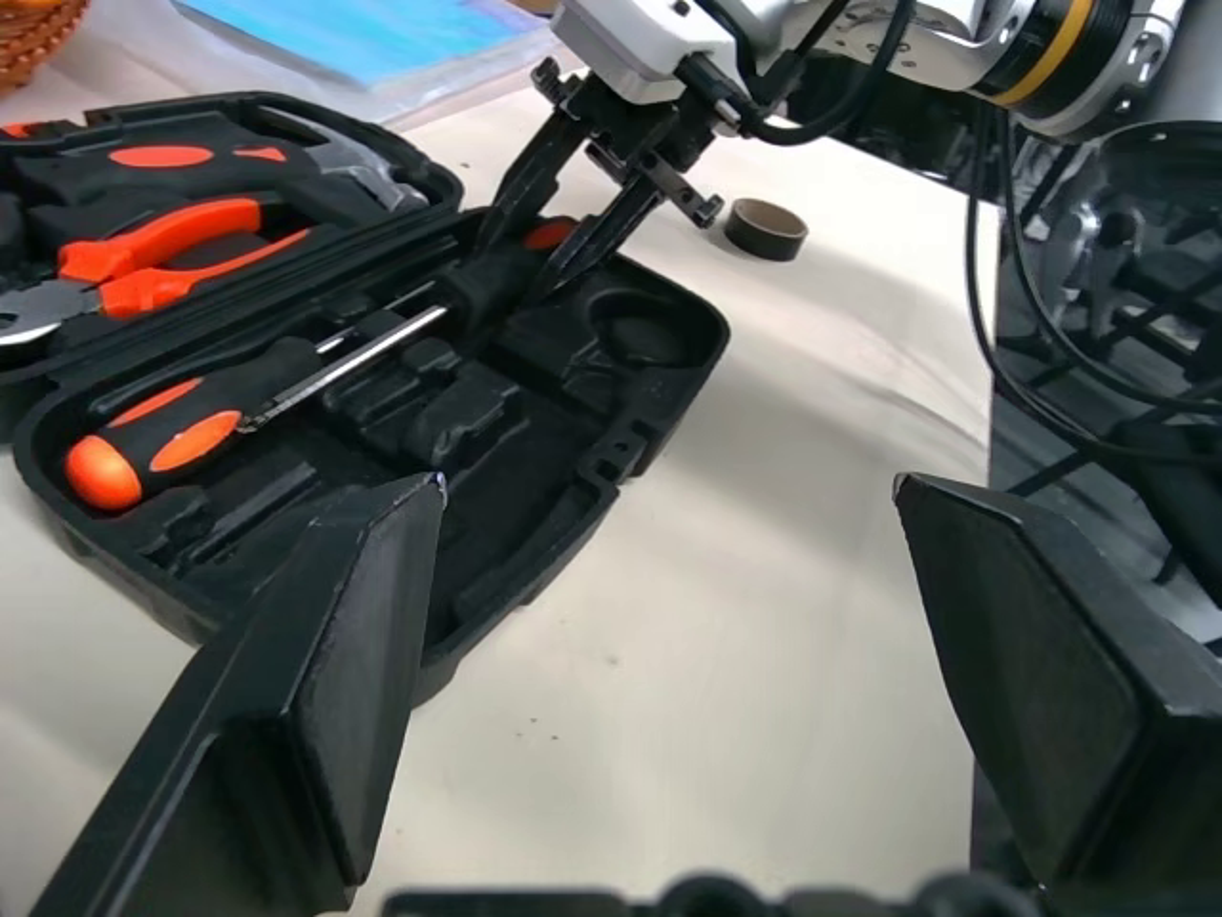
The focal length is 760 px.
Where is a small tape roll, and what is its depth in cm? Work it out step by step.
Location: (760, 228)
Edges: (728, 217), (802, 242)
Apparent size = sqrt((802 - 728)**2 + (242 - 217)**2) = 78 px
Real size ~ 4.8 cm
Depth = focal length * real size / apparent size = 760 * 4.8 / 78 = 46.8 cm
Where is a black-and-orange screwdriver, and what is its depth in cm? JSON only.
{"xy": [180, 428], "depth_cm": 20.9}
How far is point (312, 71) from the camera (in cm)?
46.7
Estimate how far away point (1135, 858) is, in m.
0.06
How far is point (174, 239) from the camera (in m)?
0.27
